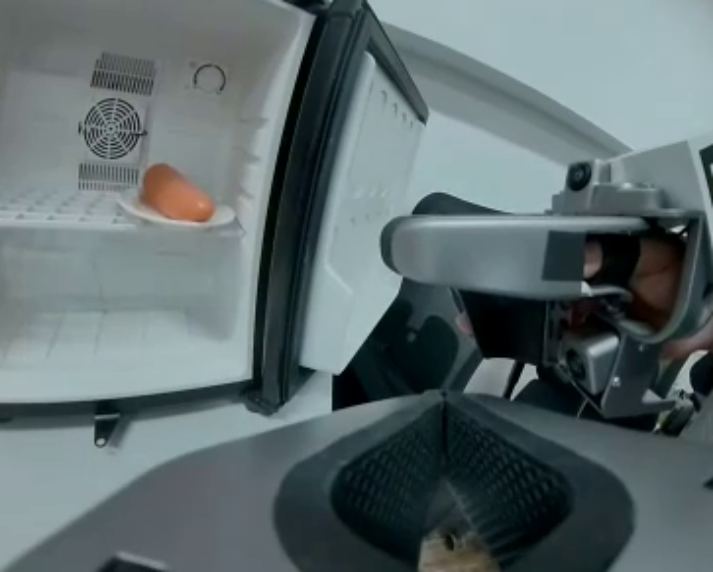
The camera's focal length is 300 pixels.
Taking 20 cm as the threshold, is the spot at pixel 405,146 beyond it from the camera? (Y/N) Y.
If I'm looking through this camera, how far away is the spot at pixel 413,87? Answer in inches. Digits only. 16.6
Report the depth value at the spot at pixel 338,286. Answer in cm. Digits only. 34.5
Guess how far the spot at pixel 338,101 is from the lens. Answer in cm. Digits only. 24.5
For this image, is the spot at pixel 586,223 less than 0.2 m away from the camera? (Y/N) Y.
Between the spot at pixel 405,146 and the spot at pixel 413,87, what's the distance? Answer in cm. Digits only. 11.7
